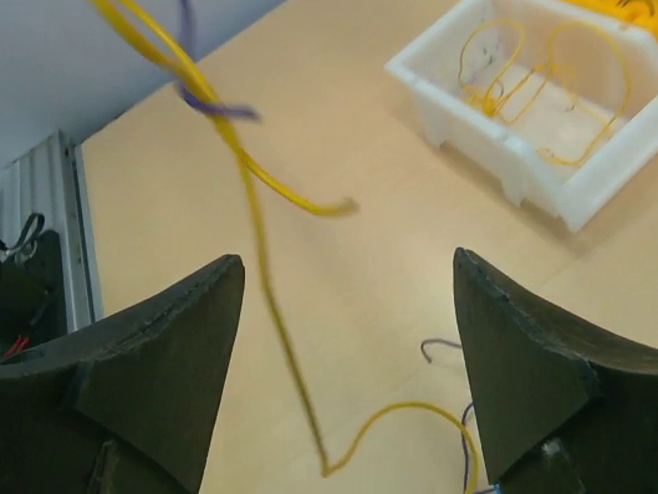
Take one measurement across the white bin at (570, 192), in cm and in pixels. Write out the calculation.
Physical size ≈ 13.5 cm
Opposite edges: (471, 158), (613, 19)
Apparent size = √((613 − 471)² + (158 − 19)²) = 199 px
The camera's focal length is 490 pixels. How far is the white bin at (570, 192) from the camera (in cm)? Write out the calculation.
Distance = focal length × physical size ÷ apparent size = 490 × 13.5 ÷ 199 = 33.2 cm
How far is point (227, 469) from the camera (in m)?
0.34
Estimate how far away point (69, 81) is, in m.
0.65
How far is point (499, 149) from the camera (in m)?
0.32
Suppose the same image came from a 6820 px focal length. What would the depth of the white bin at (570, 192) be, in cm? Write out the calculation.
Distance = focal length × physical size ÷ apparent size = 6820 × 13.5 ÷ 199 = 462.7 cm
